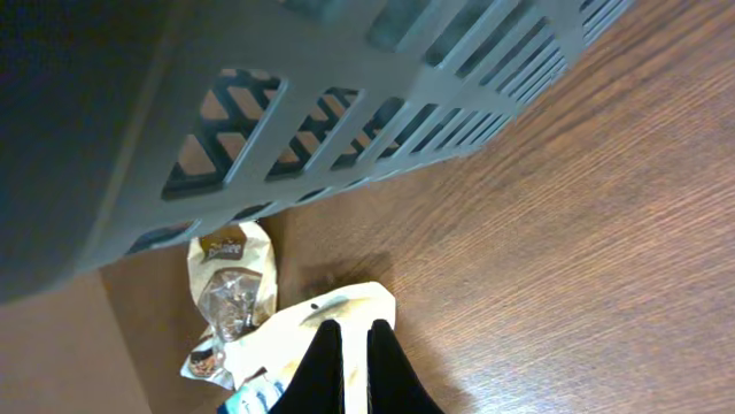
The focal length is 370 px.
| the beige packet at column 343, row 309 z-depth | 13.1 in |
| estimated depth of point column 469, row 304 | 11.3 in |
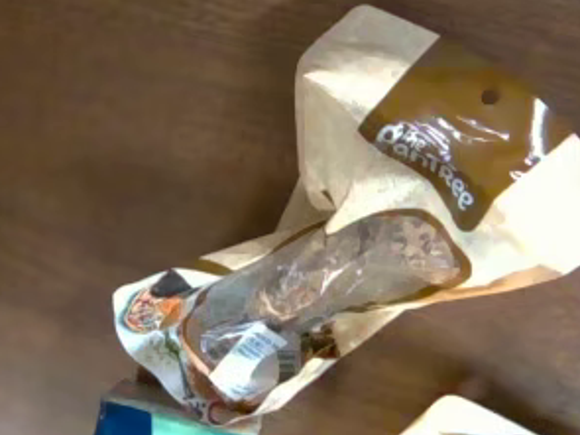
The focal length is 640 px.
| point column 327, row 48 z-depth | 12.0 in |
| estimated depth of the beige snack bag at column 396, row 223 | 11.0 in |
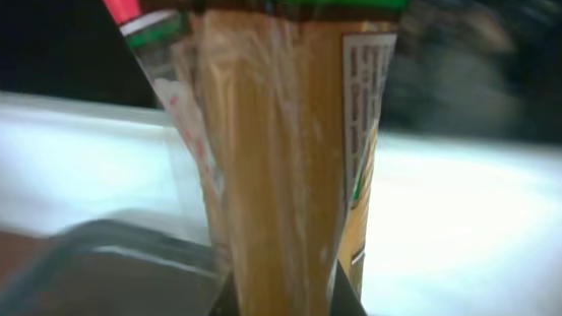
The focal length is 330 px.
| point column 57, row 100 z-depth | 24.5 in |
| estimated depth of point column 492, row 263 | 19.3 in |
